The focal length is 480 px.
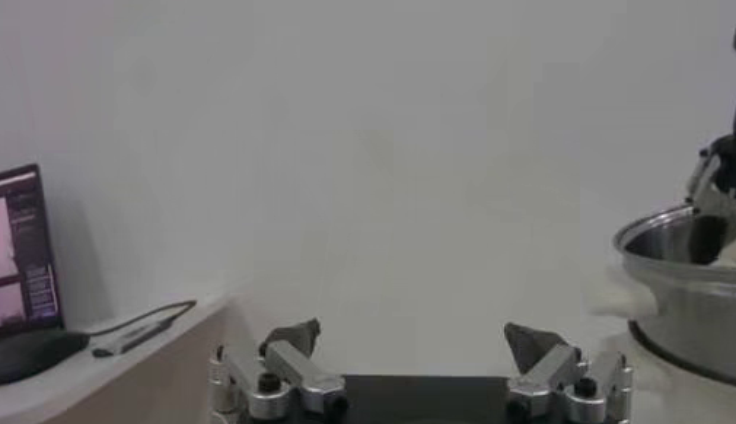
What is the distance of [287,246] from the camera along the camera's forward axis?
0.721m

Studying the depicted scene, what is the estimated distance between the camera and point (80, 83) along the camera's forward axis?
768 mm

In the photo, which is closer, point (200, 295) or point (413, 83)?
point (413, 83)

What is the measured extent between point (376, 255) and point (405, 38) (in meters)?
0.309

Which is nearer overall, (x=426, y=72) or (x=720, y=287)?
(x=720, y=287)

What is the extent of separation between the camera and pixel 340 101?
2.268 feet

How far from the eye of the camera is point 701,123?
1.973 ft

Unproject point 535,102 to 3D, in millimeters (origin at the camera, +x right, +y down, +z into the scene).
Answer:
(229, -149, 641)

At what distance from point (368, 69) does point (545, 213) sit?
320 mm

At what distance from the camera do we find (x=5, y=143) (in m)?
0.803

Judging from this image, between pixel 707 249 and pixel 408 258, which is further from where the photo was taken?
pixel 408 258

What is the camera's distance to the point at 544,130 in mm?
641

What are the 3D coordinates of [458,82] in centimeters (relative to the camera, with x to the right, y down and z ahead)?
(12.6, -17.9, 65.8)

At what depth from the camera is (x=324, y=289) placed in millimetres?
716

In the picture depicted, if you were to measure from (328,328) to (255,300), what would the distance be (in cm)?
11.9

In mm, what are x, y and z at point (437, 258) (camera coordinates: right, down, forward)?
(100, 66, 681)

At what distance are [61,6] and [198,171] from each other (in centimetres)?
33.9

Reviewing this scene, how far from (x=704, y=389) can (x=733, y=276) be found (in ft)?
0.278

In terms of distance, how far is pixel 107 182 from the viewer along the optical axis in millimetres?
771

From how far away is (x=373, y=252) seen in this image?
698 mm

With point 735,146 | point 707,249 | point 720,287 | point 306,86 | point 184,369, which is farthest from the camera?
point 184,369

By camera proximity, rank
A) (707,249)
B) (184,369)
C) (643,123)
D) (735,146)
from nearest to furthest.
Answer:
(735,146) < (707,249) < (643,123) < (184,369)

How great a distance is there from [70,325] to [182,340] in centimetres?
19.9
